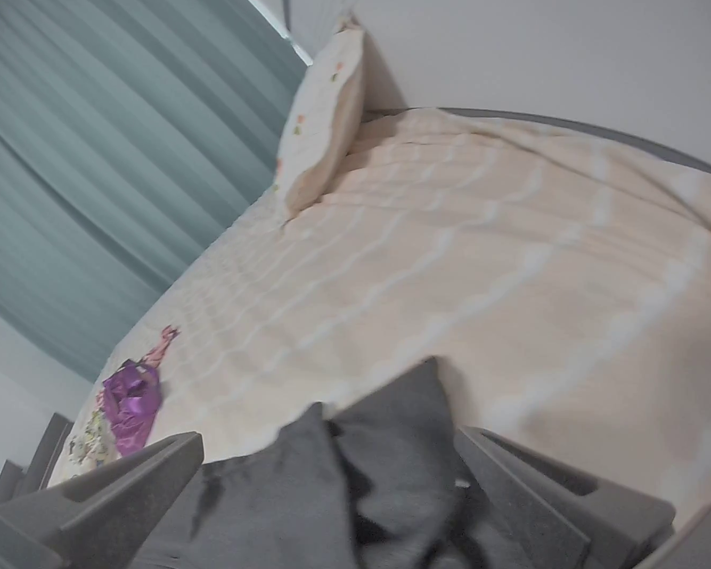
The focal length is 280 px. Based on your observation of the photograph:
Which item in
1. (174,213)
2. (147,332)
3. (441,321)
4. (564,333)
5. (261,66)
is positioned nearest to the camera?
(564,333)

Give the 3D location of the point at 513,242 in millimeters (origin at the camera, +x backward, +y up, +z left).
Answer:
(-201, 33, -123)

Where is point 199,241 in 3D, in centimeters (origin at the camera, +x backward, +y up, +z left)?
(-149.6, 27.3, 93.9)

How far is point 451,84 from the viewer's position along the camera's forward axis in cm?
33.1

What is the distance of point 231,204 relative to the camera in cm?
144.6

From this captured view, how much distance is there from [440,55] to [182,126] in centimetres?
141.8

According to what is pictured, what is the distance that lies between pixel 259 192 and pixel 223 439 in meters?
1.456

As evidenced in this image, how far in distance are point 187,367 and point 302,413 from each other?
33.6cm

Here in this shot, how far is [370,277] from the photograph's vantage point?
0.282m

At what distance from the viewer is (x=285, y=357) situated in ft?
0.887

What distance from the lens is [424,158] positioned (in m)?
0.391

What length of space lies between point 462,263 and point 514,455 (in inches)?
6.85

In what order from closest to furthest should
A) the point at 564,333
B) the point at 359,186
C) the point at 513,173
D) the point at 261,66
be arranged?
the point at 564,333
the point at 513,173
the point at 359,186
the point at 261,66

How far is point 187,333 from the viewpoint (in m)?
0.532

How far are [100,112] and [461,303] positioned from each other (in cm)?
184.6

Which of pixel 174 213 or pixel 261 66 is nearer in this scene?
pixel 261 66

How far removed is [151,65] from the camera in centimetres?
92.2

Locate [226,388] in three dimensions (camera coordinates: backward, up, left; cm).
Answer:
(-29.8, -12.7, 15.6)

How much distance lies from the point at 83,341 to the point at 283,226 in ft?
7.524

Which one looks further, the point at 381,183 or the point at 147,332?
the point at 147,332

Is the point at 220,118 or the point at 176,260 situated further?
the point at 176,260

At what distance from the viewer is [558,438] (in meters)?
0.106

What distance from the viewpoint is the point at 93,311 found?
4.692 ft
